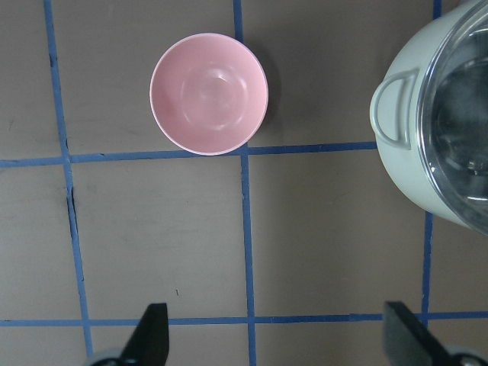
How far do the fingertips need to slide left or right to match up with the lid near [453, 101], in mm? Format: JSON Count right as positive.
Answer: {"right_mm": 227}
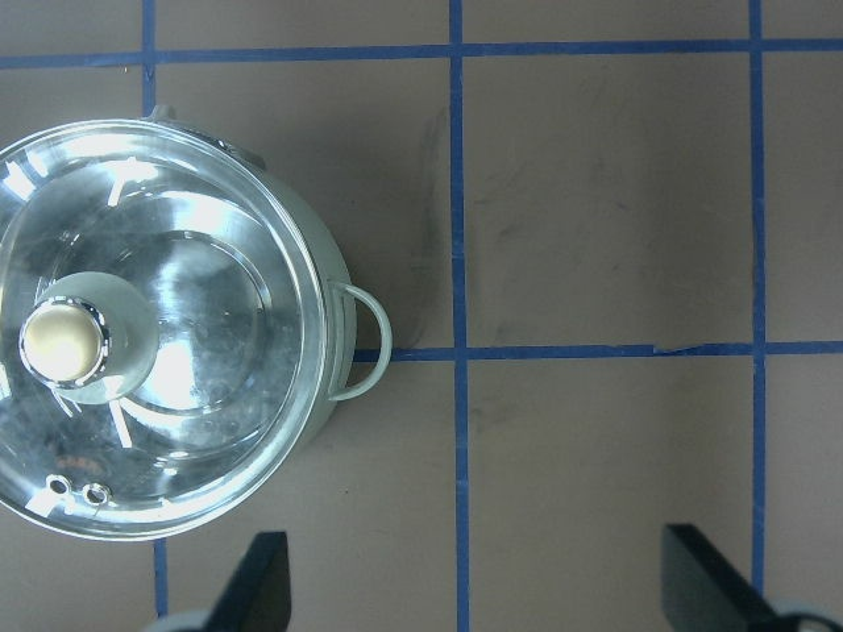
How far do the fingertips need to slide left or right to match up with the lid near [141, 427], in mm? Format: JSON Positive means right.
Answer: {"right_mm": -208}
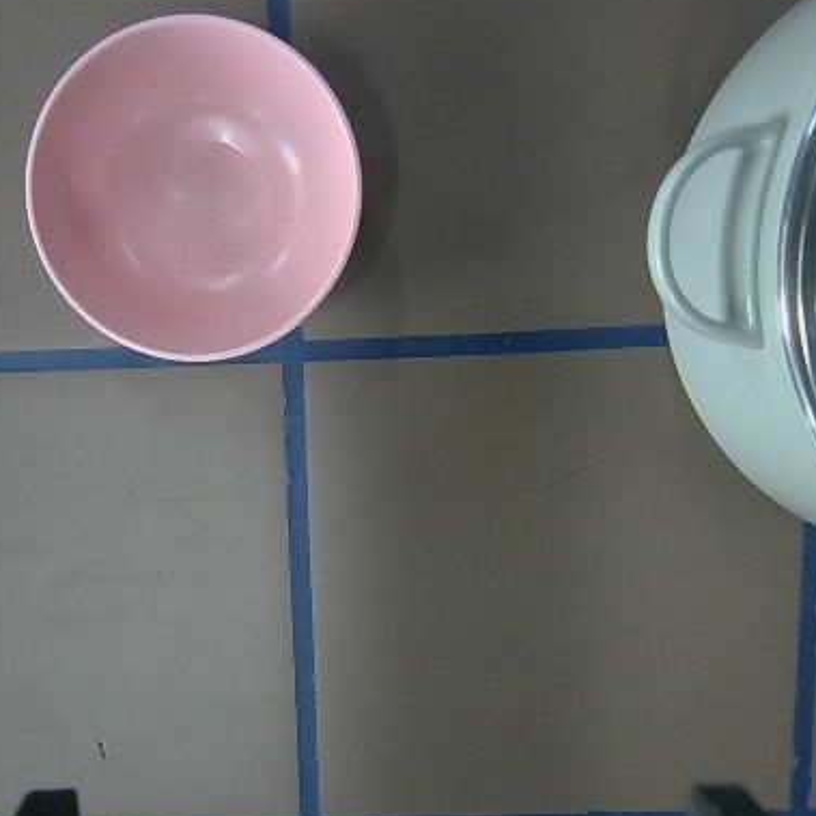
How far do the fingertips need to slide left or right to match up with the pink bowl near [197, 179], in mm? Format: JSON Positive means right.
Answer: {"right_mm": -58}
